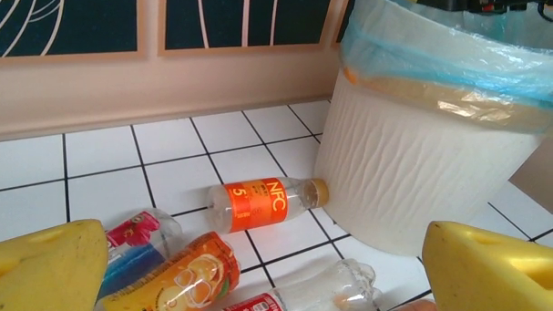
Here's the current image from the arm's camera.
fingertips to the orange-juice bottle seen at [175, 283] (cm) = 27.6
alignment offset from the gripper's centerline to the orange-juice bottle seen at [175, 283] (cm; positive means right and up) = [-7.9, -21.6]
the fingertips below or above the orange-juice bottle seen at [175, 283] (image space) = above
